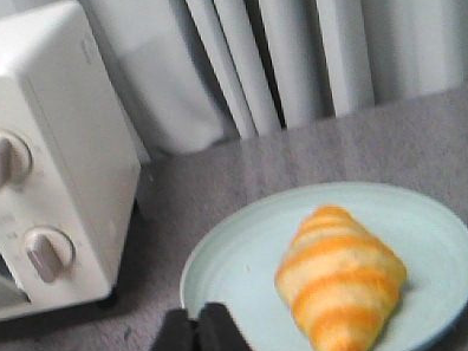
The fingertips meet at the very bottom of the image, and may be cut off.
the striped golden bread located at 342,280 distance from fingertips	25.2 centimetres
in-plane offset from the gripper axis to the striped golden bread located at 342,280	8.9 centimetres right; 10.3 centimetres down
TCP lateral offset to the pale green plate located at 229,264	2.8 centimetres right
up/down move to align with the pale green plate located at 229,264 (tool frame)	14.6 centimetres down
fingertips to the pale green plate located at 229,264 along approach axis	31.4 centimetres
